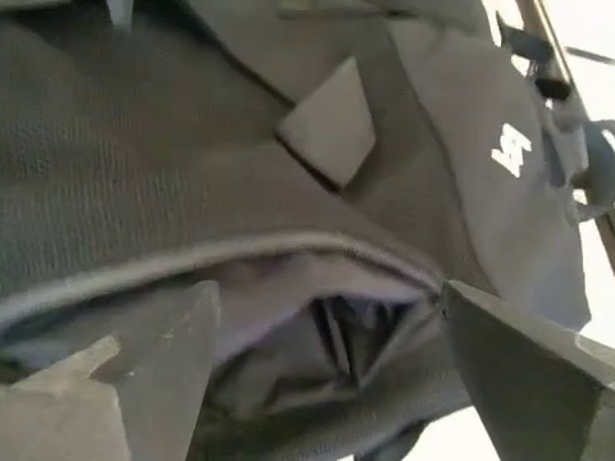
Q1. Does the spot at (x=372, y=287) appear deeper in the image than the spot at (x=536, y=389)? Reply YES or NO.
A1. YES

Q2. Is the spot at (x=210, y=287) more distant from the camera than 6.6 cm? Reply YES or NO.
A2. YES

Q3. Camera distance of the spot at (x=595, y=292), in centimetres?
A3. approximately 35.3 cm

Q4. Depth reading at the spot at (x=549, y=23), in centimetres?
A4. approximately 46.7 cm

Q5. Measure the straight-line distance from the spot at (x=210, y=287) to the spot at (x=372, y=287). Answer in centimetres.
A5. approximately 8.0 cm

Q6. what depth is the spot at (x=130, y=354) at
Answer in centimetres.
A6. approximately 6.5 cm

Q7. Can you tell how far the spot at (x=552, y=414) is from the camera, in centimetres?
A7. approximately 6.9 cm

